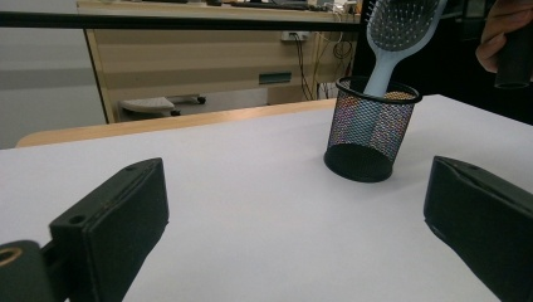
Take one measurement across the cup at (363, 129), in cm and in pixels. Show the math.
Actual size ~ 7.3 cm
Endpoints: (333, 124), (402, 136)
Apparent size = sqrt((402 - 333)**2 + (136 - 124)**2) = 70 px
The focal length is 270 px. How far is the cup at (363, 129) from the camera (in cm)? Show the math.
Distance = focal length * actual size / apparent size = 270 * 7.3 / 70 = 28.2 cm
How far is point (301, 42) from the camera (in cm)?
152.8
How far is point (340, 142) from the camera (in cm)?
30.7
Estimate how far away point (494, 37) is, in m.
0.253
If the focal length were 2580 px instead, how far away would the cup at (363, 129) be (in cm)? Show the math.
Distance = focal length * actual size / apparent size = 2580 * 7.3 / 70 = 269.1 cm
